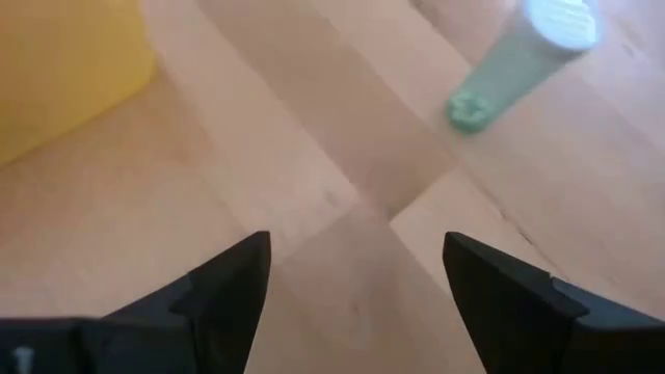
### Could you tell me how far to the left or right the yellow bin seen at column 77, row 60 is from the fingers (cm)? A rough figure will do.
left: 9

### For the yellow bin, give the up-or-down offset from the gripper's boresight in the wrist image. (Unit: cm) A rough figure will do.
up: 6

